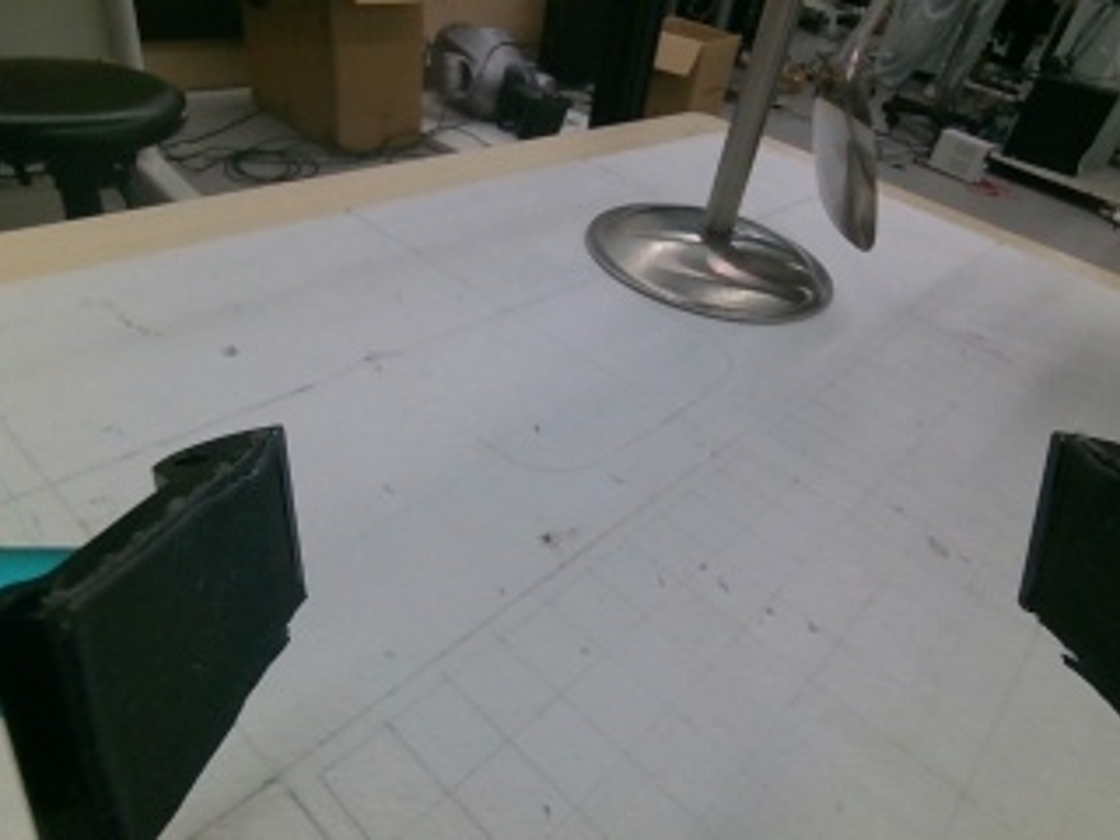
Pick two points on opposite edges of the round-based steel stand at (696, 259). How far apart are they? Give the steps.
Physical size ≈ 14.5 cm
Endpoints: (589, 229), (828, 297)
Size in pixels = √((828 − 589)² + (297 − 229)²) = 248 px
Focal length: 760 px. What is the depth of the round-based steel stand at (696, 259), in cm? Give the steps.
Distance = focal length × physical size ÷ size in pixels = 760 × 14.5 ÷ 248 = 44.4 cm
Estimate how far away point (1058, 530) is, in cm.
7.8
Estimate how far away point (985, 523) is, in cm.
30.0
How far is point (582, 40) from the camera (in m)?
3.009
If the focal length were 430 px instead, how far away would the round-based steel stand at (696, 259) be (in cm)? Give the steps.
Distance = focal length × physical size ÷ size in pixels = 430 × 14.5 ÷ 248 = 25.1 cm
